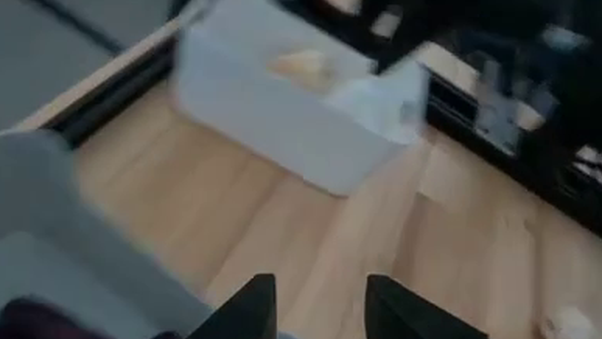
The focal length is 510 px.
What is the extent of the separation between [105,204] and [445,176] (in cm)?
33.8

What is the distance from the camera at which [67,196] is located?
0.864ft

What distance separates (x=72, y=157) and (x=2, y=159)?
0.337 ft

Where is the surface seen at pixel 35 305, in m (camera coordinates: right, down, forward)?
(-0.137, 0.070, 0.248)

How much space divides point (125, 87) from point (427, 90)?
1.148 feet

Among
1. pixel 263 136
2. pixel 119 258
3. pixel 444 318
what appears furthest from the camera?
pixel 263 136

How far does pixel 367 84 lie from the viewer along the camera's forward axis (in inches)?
17.94

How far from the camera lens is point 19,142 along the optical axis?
0.24m

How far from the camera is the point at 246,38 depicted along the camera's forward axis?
494 mm

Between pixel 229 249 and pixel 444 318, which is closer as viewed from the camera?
pixel 444 318

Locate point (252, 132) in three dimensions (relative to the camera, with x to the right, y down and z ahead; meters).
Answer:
(-0.039, -0.029, 0.408)

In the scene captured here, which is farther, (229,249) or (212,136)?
(212,136)

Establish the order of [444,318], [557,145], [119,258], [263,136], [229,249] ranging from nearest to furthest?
[444,318] < [119,258] < [229,249] < [263,136] < [557,145]

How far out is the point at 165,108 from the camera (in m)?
0.41

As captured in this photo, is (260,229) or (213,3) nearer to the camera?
(260,229)

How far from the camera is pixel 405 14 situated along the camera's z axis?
0.33 meters

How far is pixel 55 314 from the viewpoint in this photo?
249 mm

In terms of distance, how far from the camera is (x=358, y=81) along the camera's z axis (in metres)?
0.46

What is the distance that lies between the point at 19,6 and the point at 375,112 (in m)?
1.59

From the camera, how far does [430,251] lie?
44.0 centimetres

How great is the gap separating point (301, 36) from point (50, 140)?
290 mm

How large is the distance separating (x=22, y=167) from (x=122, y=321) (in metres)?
0.10

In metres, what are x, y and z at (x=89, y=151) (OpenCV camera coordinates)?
(-0.150, -0.012, 0.353)
